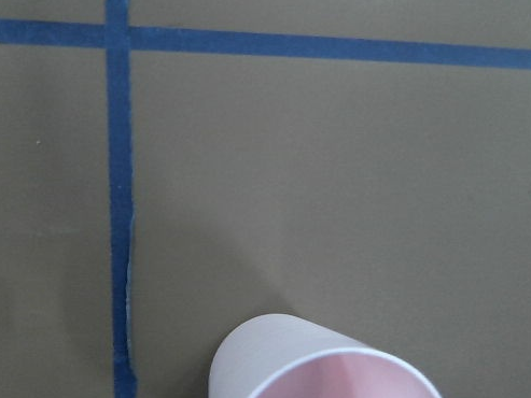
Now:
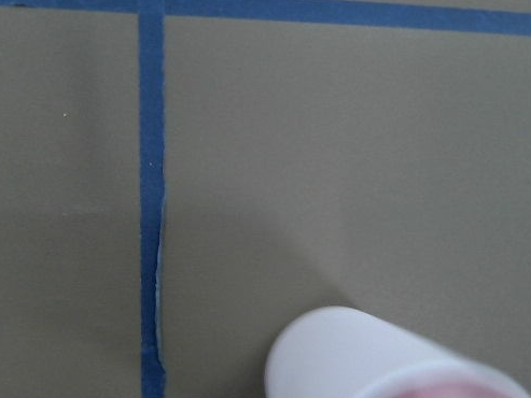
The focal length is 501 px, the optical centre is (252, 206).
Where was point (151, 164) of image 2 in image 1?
[120, 187]
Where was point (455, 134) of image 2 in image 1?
[400, 156]
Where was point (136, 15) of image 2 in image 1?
[103, 50]
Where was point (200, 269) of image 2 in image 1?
[167, 283]
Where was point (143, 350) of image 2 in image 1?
[114, 359]
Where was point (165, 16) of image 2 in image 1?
[131, 51]
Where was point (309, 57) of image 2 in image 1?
[266, 87]
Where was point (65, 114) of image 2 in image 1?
[38, 142]
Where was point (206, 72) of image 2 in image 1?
[170, 102]
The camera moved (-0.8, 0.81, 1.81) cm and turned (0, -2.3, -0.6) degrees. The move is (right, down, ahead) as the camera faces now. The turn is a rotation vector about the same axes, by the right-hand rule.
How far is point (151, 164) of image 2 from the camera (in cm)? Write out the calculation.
Match in image 1: (120, 187)
Lens distortion: small
Corrected for the turn = (120, 187) rotated by (0, 2.3, 0.6) degrees = (141, 186)
Shift in y = 186 - 164 = 22 px
Pixels from centre = 186 - 206 = -20 px
Depth = (focal length * move down - pixels from centre * move ahead) / shift = (501 * 0.81 - (-20) * 1.81) / 22 = (405.81 - (-36.2)) / 22 = 442.01 / 22 = 20.1 cm
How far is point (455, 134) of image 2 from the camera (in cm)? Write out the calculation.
Match in image 1: (400, 156)
Lens distortion: small
Corrected for the turn = (400, 156) rotated by (0, 2.3, 0.6) degrees = (423, 157)
Shift in x = 423 - 455 = -32 px
Pixels from centre = 423 - 252 = 171 px
Depth = (focal length * move right - pixels from centre * move ahead) / shift = (501 * (-0.8) - 171 * 1.81) / (-32) = (-400.8 - 309.51) / (-32) = -710.31 / (-32) = 22.2 cm
